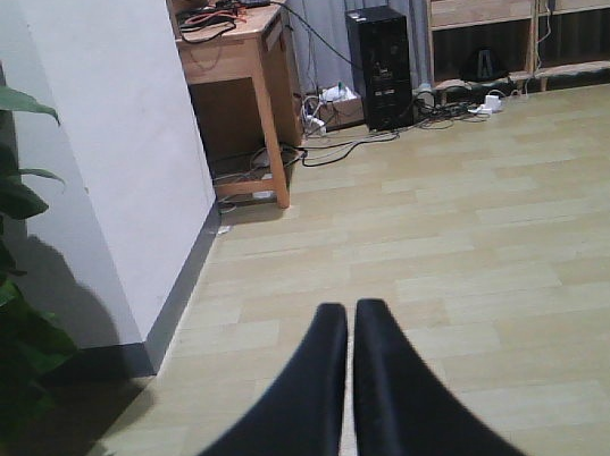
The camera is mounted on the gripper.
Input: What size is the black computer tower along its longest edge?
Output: 0.68 m
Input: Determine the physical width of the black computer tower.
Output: 0.26 m
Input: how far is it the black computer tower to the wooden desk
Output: 1.03 m
